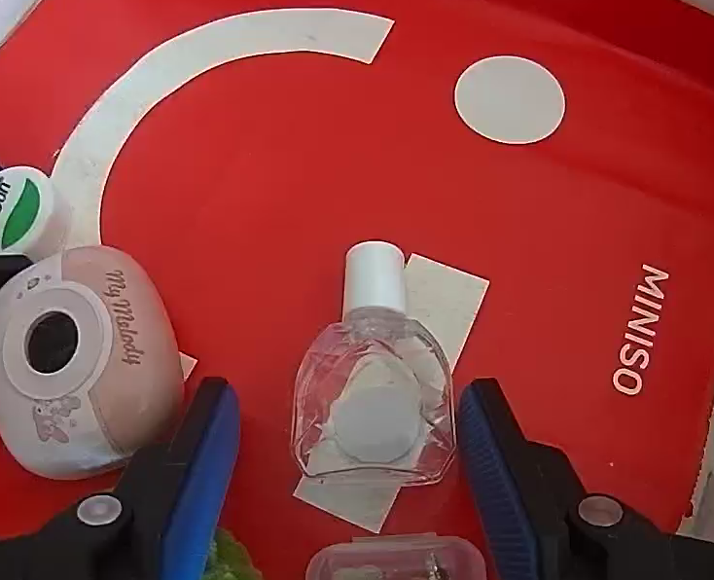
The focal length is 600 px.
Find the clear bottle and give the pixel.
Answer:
(371, 396)

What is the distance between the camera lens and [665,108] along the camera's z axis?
6.11 inches

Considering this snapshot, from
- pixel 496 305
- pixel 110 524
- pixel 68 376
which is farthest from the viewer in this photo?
pixel 496 305

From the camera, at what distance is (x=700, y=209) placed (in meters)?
0.14

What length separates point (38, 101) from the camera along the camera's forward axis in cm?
17.1

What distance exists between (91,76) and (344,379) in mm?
130

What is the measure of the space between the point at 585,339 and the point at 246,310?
0.264 ft

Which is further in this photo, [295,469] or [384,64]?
[384,64]

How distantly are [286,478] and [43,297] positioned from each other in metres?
0.07

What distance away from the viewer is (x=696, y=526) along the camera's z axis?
11.4cm

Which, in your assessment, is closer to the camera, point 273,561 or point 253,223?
point 273,561

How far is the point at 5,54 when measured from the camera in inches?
7.15

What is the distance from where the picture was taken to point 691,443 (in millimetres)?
122

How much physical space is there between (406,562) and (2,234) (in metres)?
0.12

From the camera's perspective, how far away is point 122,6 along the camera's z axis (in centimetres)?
18.5

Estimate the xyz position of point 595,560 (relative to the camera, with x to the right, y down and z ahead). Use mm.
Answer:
(32, 37, 71)

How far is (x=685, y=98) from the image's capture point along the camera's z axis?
156 mm

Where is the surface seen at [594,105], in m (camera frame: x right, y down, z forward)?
(0.069, -0.052, 0.158)
